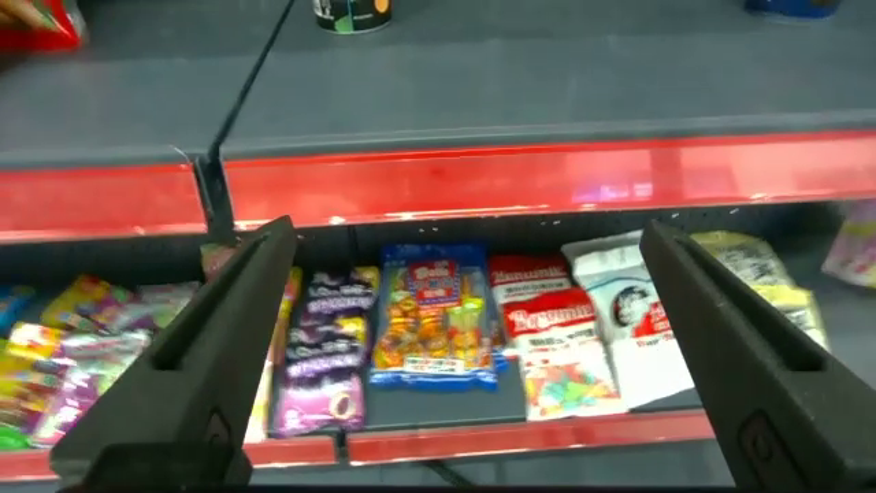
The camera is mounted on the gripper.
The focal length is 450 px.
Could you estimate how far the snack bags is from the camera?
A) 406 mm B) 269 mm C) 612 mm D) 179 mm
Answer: C
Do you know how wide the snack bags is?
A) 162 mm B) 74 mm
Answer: A
